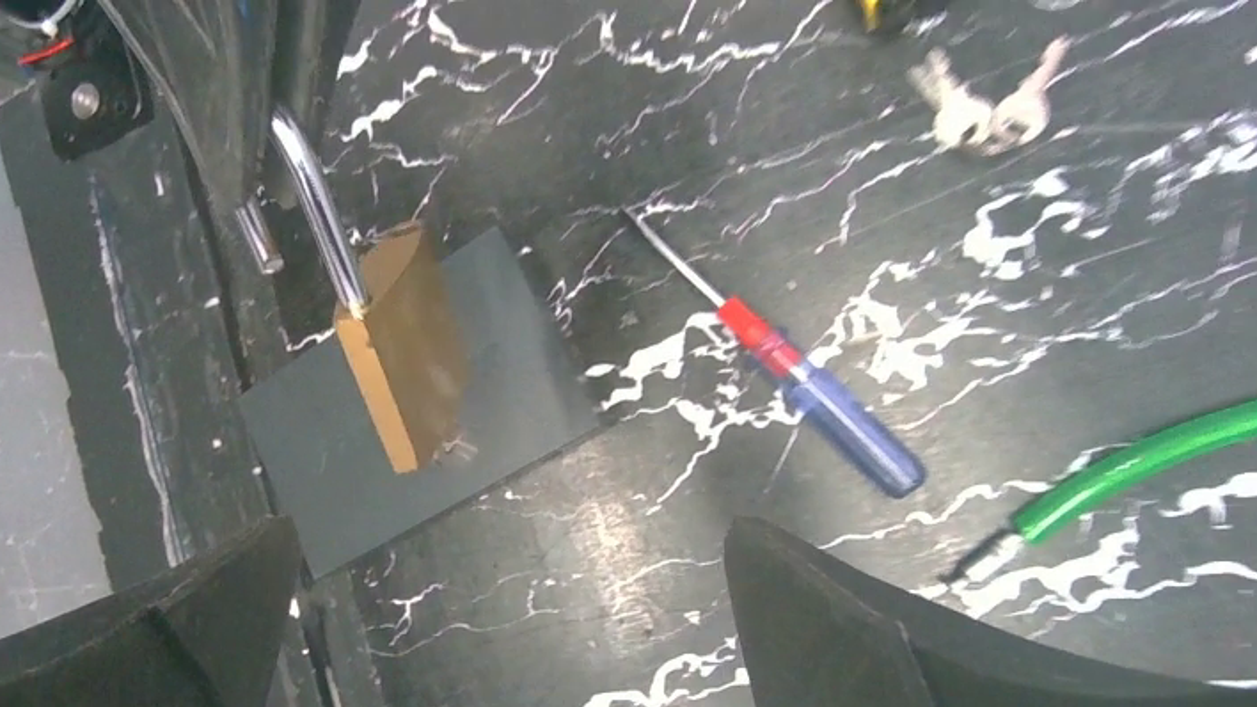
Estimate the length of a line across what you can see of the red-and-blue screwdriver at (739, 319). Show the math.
Actual span ≈ 16.5 cm
Edge pixels: (626, 209), (914, 489)
Apparent span = √((914 − 626)² + (489 − 209)²) = 402 px
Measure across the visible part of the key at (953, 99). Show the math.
Actual span ≈ 4.2 cm
Edge pixels: (932, 49), (973, 146)
Apparent span = √((973 − 932)² + (146 − 49)²) = 105 px
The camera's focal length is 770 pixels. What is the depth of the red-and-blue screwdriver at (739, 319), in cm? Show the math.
Depth = focal length × actual span / apparent span = 770 × 16.5 / 402 = 31.6 cm
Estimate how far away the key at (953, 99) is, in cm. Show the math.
Depth = focal length × actual span / apparent span = 770 × 4.2 / 105 = 30.8 cm
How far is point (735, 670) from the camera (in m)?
0.33
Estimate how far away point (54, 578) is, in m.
0.46
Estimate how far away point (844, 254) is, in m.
0.31
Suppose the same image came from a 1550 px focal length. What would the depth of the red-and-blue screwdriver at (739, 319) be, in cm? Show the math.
Depth = focal length × actual span / apparent span = 1550 × 16.5 / 402 = 63.6 cm
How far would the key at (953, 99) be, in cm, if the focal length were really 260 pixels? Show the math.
Depth = focal length × actual span / apparent span = 260 × 4.2 / 105 = 10.4 cm
